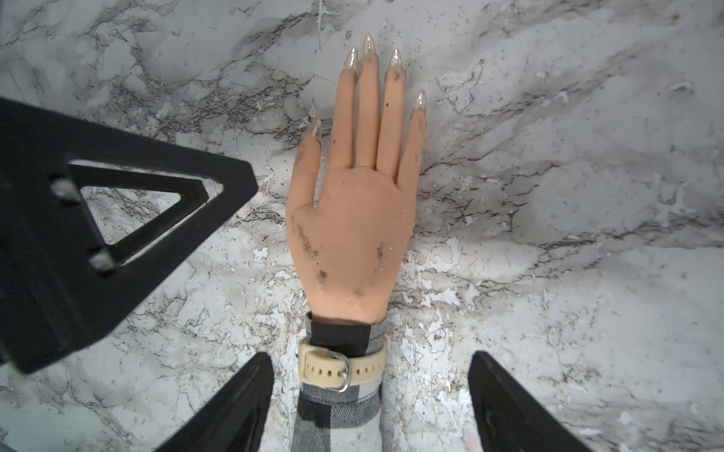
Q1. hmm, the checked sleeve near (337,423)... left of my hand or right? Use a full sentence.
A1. The lateral correction needed for the checked sleeve near (337,423) is to the left.

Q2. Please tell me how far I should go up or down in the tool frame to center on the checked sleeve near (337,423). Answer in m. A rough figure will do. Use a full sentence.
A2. The up/down offset of the checked sleeve near (337,423) from the tool axis, in the gripper's frame, is 0.07 m down.

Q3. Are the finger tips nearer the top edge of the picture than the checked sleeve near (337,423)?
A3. Yes.

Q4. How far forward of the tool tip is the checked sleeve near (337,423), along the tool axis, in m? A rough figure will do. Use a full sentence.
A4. The approach depth from the fingertips to the checked sleeve near (337,423) is about 0.02 m.

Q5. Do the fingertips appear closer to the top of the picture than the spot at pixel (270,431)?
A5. Yes.

